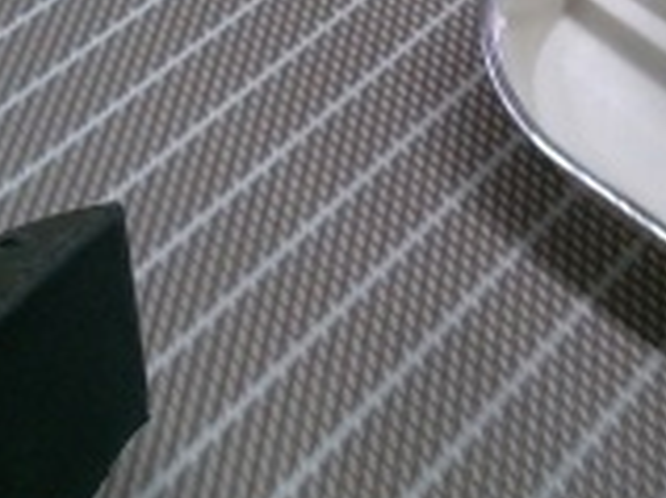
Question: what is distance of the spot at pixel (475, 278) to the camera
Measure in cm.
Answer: 13.2

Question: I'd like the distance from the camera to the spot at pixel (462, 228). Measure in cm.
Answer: 13.6

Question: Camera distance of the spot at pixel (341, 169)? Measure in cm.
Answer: 14.3

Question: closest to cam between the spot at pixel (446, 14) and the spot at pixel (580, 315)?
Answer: spot at pixel (580, 315)

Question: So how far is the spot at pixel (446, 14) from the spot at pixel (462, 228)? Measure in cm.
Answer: 4.1

